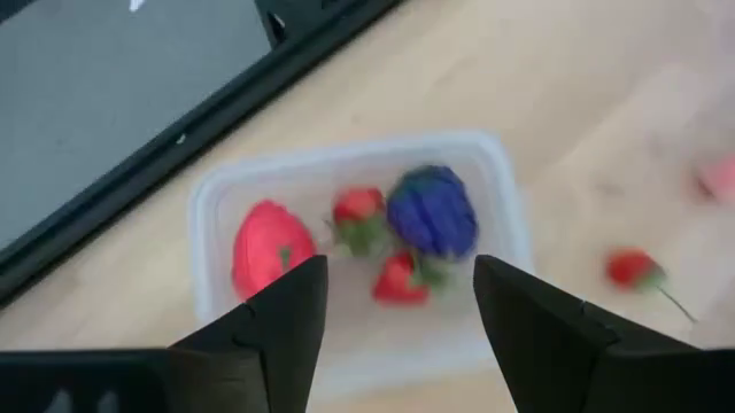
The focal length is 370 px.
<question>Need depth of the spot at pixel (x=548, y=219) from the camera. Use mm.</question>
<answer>Approximately 249 millimeters.</answer>
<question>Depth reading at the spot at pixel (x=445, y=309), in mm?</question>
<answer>237 millimeters or so.</answer>
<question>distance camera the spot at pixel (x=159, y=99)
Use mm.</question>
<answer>Depth: 240 millimeters.</answer>
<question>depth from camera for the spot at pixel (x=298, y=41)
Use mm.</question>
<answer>236 millimeters or so.</answer>
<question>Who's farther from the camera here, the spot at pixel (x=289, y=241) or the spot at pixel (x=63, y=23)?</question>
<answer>The spot at pixel (x=63, y=23) is the farther one.</answer>
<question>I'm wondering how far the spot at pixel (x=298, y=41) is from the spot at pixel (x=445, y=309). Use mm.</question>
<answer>Roughly 195 millimeters.</answer>
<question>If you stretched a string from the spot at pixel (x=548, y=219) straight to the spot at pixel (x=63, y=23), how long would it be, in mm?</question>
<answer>Close to 354 millimeters.</answer>
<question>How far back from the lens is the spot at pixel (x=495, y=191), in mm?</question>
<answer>219 millimeters or so.</answer>
